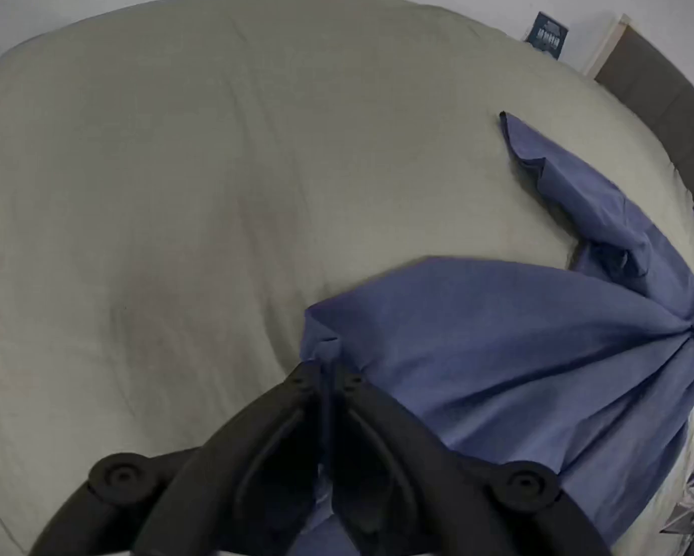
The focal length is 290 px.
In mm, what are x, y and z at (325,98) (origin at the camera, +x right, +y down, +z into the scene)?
(-16, -149, 206)

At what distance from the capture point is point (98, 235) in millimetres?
126

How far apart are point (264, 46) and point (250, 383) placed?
0.33 meters

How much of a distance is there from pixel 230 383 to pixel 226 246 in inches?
2.78

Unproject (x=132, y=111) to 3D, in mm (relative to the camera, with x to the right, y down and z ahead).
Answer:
(-182, -137, 166)

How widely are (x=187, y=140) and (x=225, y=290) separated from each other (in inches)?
4.67

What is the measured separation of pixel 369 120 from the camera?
204mm

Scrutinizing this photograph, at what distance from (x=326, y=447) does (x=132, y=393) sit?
0.10 m

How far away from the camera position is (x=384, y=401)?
3.46 inches

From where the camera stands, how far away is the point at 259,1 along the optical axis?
1.056ft

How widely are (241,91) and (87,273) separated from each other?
0.607ft

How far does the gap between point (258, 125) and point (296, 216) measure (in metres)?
0.09

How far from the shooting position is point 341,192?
0.17 meters

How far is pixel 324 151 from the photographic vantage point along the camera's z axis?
0.18 meters

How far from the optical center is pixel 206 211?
0.15 metres

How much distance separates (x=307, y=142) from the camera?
18.2cm

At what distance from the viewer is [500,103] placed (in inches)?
10.82

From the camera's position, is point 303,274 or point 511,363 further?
point 511,363

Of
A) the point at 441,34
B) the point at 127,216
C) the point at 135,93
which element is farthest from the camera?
the point at 441,34

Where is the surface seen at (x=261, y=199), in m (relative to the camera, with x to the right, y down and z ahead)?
(-0.050, -0.045, 0.157)

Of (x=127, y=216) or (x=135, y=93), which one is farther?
(x=135, y=93)

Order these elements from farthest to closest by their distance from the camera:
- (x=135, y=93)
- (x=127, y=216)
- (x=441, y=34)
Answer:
(x=441, y=34) → (x=135, y=93) → (x=127, y=216)

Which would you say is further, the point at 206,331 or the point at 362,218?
the point at 362,218
